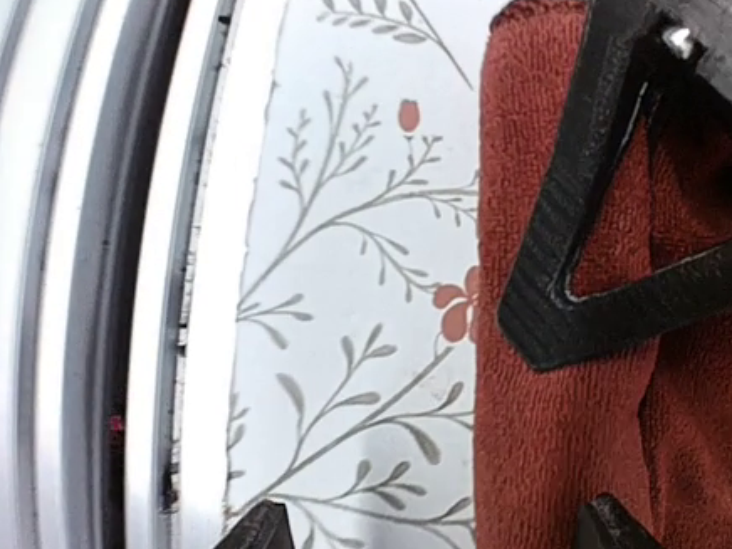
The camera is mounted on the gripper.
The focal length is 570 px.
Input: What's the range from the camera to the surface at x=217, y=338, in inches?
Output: The depth is 5.6 in.
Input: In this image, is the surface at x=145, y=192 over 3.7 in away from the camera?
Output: Yes.
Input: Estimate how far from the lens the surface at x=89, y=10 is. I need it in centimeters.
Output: Depth: 14.7 cm.
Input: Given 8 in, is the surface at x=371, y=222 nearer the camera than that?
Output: Yes.
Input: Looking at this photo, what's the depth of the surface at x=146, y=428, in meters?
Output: The camera is 0.154 m from the surface at x=146, y=428.
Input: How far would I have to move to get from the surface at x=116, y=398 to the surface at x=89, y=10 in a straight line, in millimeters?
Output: Straight line: 115 mm.
